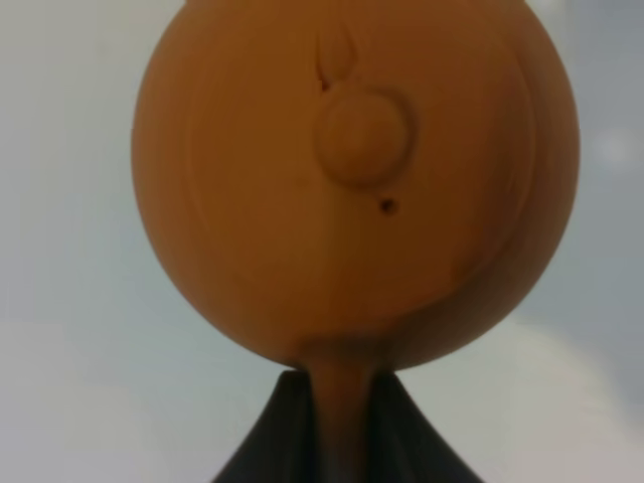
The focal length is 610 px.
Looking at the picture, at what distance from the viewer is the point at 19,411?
12.83 inches

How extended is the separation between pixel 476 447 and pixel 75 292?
0.730ft

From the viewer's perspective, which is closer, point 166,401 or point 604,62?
point 604,62

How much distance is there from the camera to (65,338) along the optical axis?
313mm

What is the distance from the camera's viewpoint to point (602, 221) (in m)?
0.25

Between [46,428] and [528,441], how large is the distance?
0.813 ft

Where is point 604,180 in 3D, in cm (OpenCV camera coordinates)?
(11.2, -2.2, 24.3)

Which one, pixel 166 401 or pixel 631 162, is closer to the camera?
pixel 631 162

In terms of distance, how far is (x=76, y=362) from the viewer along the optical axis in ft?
1.04

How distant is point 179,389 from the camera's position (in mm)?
315

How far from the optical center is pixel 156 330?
1.010 ft

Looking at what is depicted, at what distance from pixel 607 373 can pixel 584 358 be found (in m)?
0.01

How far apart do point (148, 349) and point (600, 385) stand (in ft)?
0.69

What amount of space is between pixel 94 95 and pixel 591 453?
0.906 feet

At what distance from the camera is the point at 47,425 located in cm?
32.7

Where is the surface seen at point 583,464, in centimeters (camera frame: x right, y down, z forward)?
(11.9, 10.2, 27.7)

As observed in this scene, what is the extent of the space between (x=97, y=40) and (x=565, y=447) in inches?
11.09

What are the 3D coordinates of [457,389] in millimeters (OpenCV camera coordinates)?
(75, 83, 332)

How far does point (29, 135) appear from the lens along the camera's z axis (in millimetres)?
294

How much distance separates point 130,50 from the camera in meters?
0.28
